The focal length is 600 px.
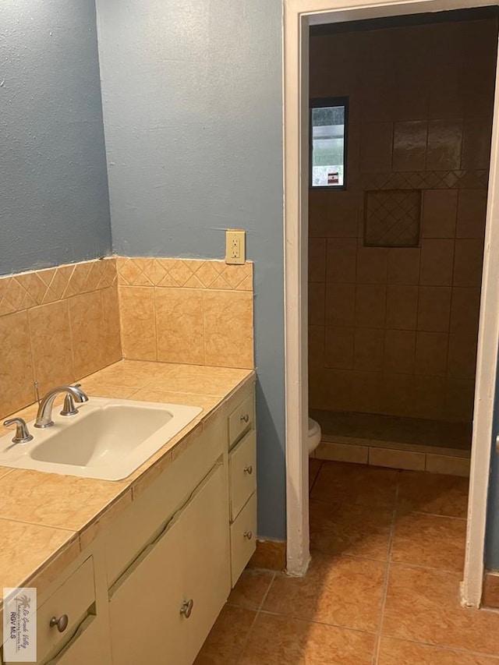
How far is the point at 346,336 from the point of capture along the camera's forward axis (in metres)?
3.79

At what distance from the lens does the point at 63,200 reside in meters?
1.98

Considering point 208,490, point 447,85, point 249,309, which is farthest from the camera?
point 447,85

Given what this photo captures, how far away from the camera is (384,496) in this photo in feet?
9.69

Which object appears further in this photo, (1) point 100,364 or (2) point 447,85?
(2) point 447,85

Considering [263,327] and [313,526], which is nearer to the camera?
[263,327]

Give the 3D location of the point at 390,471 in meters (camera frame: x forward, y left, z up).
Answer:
(3.20, -0.75, -0.74)

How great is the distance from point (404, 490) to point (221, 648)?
1.37 metres

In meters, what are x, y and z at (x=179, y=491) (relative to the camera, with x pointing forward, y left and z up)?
(1.60, 0.19, -0.43)

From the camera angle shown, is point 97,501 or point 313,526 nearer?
point 97,501

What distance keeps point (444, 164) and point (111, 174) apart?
1999 mm

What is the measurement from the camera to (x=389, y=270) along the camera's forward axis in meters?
3.61

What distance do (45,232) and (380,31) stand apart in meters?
2.39

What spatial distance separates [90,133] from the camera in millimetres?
2094

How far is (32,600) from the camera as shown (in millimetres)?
1016

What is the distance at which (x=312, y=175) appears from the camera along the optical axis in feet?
11.9

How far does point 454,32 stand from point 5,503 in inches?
126

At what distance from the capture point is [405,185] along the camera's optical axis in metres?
3.45

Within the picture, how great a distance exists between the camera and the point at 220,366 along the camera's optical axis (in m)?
2.23

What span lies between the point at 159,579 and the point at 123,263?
121 cm

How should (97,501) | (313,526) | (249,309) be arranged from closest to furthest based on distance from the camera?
(97,501)
(249,309)
(313,526)

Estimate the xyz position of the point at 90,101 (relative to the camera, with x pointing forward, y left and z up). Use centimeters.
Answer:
(208, 55, 80)

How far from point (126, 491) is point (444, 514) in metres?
1.94
